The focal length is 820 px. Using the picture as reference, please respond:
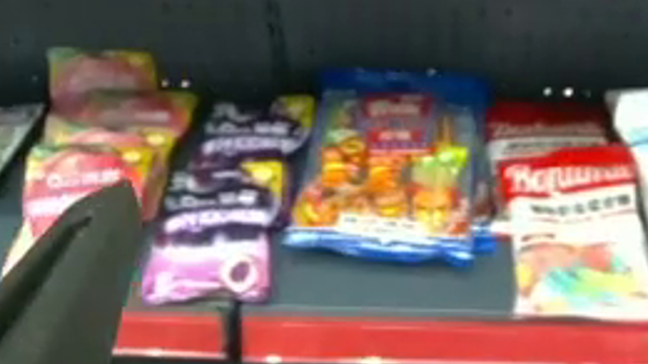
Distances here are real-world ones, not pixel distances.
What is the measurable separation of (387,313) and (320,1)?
309 mm

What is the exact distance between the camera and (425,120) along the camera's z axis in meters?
0.769

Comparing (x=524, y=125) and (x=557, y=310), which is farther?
(x=524, y=125)

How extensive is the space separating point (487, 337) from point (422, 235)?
0.099 m

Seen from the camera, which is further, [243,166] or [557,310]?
[243,166]

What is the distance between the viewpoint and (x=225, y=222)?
0.712 meters

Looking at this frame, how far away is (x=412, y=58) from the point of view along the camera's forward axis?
817 millimetres

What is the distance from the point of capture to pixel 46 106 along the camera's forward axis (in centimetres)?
89.3

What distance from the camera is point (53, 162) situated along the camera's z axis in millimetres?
750

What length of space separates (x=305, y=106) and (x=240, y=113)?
0.216ft

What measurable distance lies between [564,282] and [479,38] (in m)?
0.268

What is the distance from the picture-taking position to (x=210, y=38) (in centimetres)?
83.0

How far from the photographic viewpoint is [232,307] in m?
0.660

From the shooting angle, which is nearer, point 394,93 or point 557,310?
point 557,310

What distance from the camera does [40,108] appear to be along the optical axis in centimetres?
88.2

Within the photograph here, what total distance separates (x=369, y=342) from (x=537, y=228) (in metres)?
0.168

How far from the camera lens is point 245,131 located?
804mm

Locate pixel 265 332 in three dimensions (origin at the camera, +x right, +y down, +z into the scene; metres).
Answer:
(-0.048, 0.123, 0.663)

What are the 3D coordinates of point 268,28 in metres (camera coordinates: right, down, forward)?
(-0.054, -0.146, 0.816)

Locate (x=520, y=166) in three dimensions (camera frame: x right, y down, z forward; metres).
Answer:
(0.171, -0.013, 0.710)

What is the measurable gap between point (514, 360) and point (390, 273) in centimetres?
12.5
